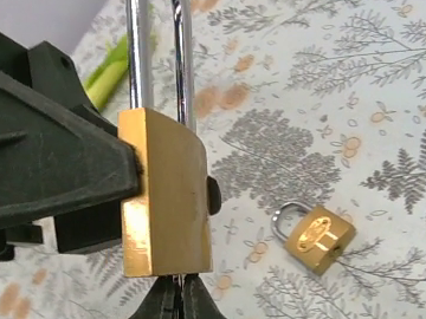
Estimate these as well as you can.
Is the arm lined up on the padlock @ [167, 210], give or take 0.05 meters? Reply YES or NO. YES
